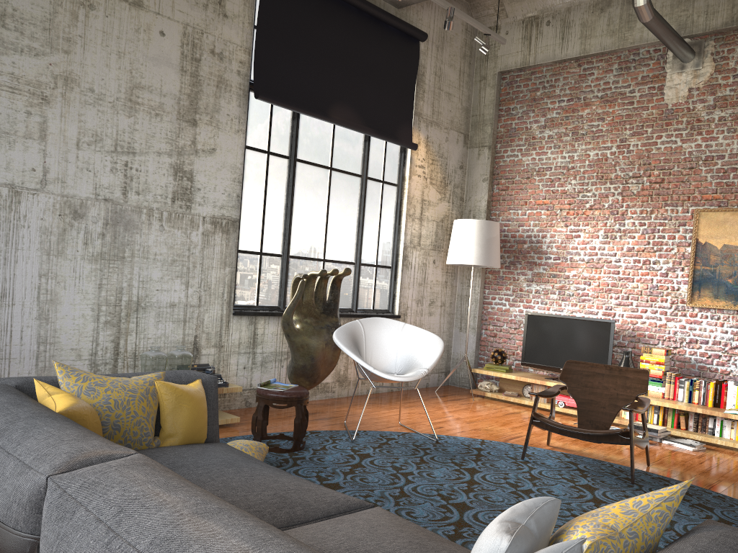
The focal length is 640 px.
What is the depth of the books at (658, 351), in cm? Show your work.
Endpoints: (641, 349), (671, 352)
Real span ≈ 33.5 cm
Span in pixels = √((671 - 641)² + (352 - 349)²) = 30 px
Distance from the camera = focal length × real span / span in pixels = 640 × 33.5 / 30 = 714.7 cm
